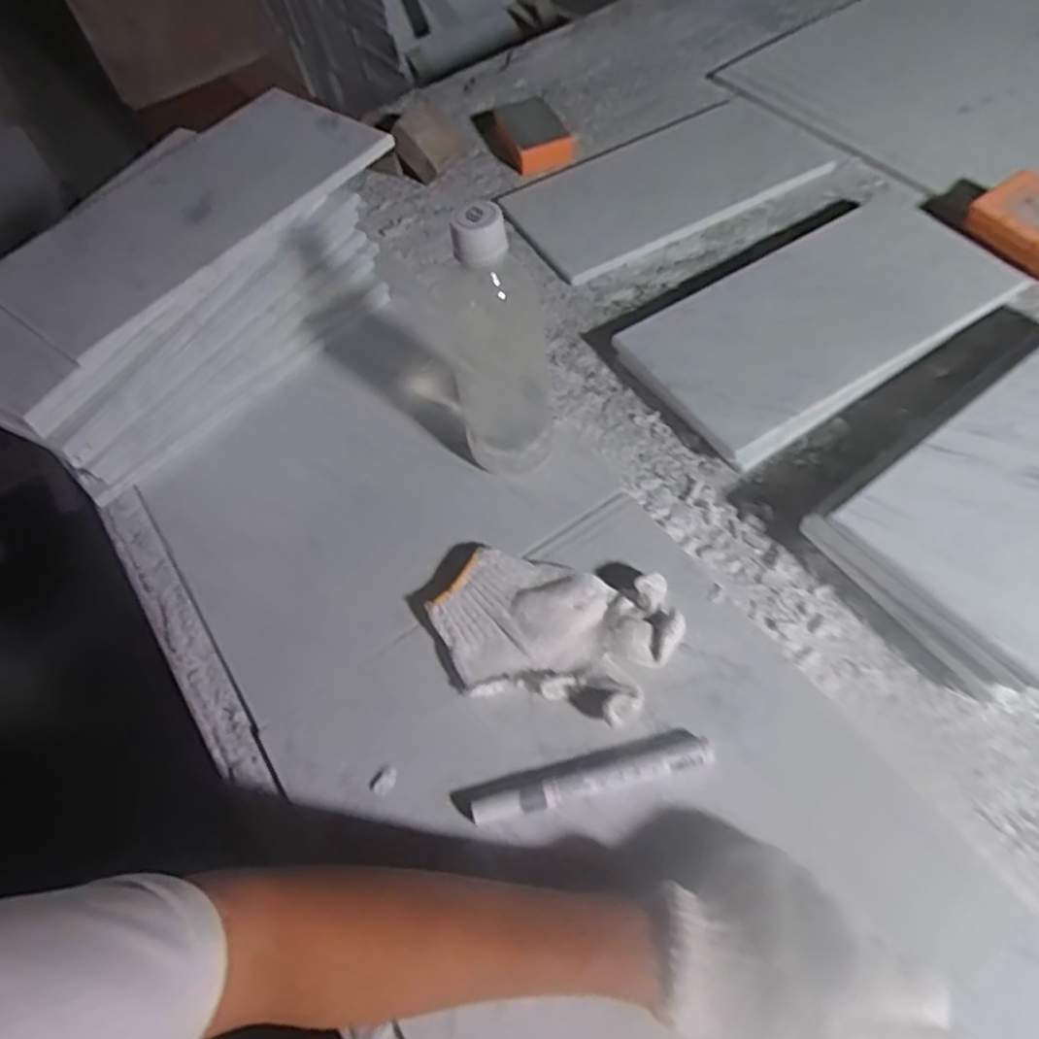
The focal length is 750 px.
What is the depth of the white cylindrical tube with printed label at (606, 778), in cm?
44.0
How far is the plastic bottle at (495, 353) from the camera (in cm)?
50.6
